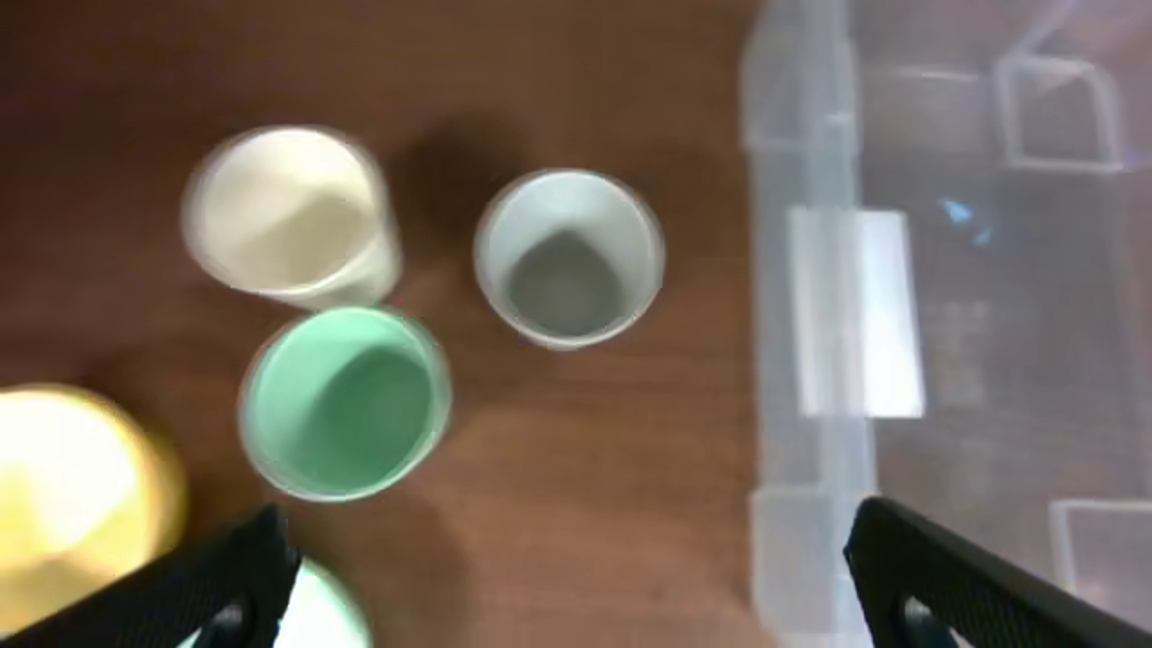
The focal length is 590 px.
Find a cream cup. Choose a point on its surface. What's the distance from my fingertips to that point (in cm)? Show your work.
Where the fingertips would meet: pixel (571, 532), depth: about 9.5 cm
Cream cup: pixel (294, 213), depth: about 30.3 cm
Forward = object depth - fingertip depth = 30.3 - 9.5 = 20.8 cm
Right of the fingertips: about -14.6 cm
Down from the fingertips: about -9.2 cm
Total distance = sqrt(forward^2 + right^2 + down^2) = sqrt(20.8^2 + (-14.6)^2 + (-9.2)^2) = 27.0 cm
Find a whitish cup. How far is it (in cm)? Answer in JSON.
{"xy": [567, 256], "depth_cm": 33.4}
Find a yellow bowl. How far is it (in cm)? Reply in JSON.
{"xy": [74, 495], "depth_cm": 29.8}
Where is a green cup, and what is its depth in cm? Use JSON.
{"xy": [346, 400], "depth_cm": 30.9}
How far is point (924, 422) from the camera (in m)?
0.333
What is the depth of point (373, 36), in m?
0.366
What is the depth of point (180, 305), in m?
0.323
